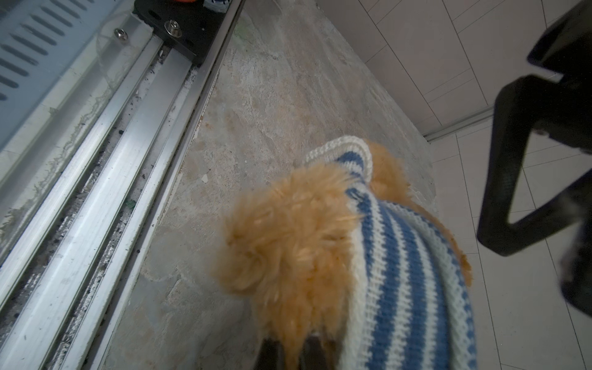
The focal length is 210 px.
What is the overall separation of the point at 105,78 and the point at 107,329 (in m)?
0.189

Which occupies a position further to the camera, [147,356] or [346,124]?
[346,124]

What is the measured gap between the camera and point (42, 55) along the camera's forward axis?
0.515 ft

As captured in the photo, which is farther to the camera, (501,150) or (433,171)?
(433,171)

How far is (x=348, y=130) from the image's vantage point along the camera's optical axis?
416mm

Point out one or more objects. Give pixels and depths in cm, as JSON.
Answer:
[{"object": "aluminium rail", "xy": [85, 157], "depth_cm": 16.1}, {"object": "shirt", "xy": [400, 272], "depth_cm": 7.7}]

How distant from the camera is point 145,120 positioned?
0.193 meters

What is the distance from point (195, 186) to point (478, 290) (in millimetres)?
722

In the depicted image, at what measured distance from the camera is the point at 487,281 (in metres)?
0.537

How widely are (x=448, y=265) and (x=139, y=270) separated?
0.669 ft

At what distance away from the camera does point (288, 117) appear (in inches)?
12.39

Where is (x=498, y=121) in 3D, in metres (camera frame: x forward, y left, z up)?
(0.110, -0.113, 0.039)

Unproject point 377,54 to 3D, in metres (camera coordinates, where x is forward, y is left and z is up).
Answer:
(0.583, -0.259, 0.379)

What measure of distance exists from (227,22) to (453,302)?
355mm

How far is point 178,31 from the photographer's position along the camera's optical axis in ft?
0.721

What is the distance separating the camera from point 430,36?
0.530m

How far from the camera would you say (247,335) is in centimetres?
20.9

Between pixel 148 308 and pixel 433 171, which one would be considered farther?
pixel 433 171
